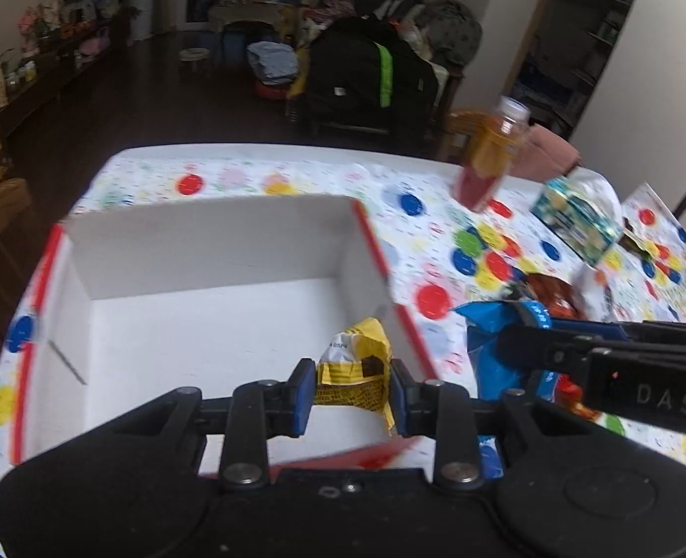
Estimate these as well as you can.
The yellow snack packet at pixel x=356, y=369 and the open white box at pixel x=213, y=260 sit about 235 millimetres from each other.
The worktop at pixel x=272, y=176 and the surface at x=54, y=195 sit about 1585 millimetres from each other.
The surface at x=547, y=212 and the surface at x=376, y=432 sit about 482 millimetres from each other.
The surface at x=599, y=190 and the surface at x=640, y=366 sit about 577 millimetres from each other.
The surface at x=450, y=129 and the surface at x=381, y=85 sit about 1051 millimetres from each other.
